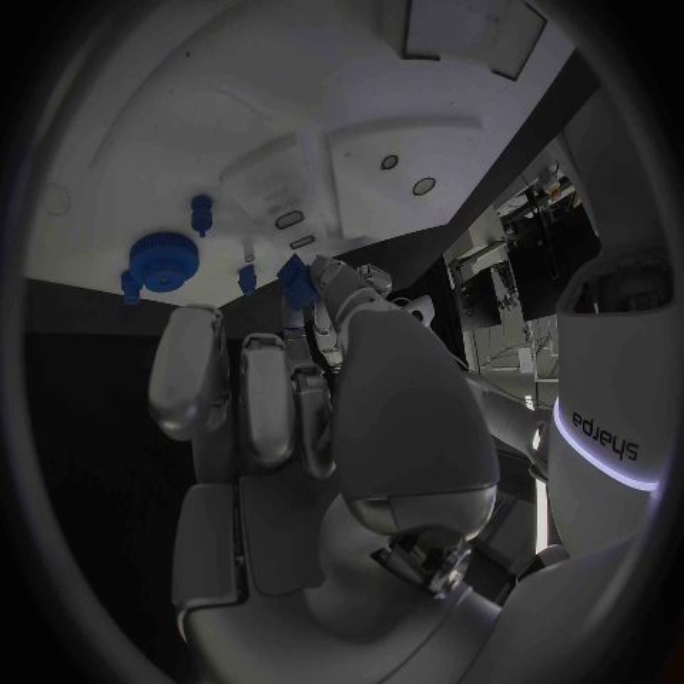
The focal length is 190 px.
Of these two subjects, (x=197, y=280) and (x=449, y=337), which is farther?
(x=449, y=337)

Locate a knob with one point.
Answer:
[160, 262]

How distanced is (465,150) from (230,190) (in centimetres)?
17.0

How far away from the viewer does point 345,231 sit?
7.46 inches

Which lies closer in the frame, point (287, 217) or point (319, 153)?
point (319, 153)

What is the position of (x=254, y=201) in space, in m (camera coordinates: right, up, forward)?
(-0.056, 0.076, 0.110)

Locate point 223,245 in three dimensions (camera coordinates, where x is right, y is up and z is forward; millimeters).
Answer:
(-105, 71, 150)

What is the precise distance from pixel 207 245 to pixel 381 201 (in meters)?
0.16

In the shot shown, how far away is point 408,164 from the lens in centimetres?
11.2

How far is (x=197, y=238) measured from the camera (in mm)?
125

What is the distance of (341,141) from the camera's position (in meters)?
0.09

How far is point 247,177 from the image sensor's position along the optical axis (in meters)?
0.09

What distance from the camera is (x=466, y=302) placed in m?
1.38

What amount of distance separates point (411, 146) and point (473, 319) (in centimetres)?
160.9

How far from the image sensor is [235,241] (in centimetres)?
15.2

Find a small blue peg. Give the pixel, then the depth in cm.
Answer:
(201,214), 9.4 cm

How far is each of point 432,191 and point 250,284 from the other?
0.21 m

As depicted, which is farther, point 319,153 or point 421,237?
point 421,237

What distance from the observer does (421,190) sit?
0.14 m
